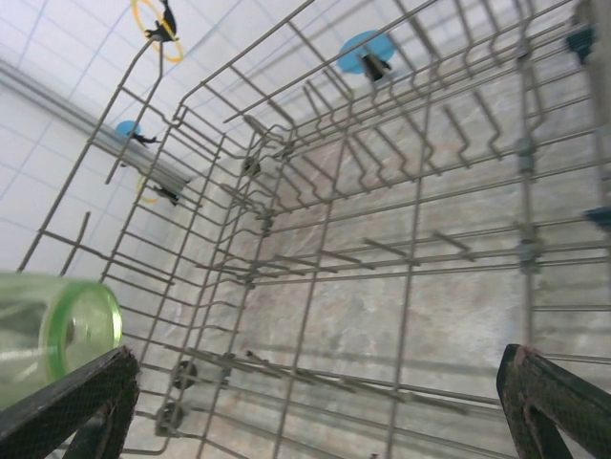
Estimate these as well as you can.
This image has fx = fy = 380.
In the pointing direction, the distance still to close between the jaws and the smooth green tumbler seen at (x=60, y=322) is 7 centimetres.
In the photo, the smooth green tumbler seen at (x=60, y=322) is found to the left of the gripper.
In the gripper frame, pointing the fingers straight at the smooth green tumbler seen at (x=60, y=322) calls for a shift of 13 centimetres to the left and 5 centimetres down.
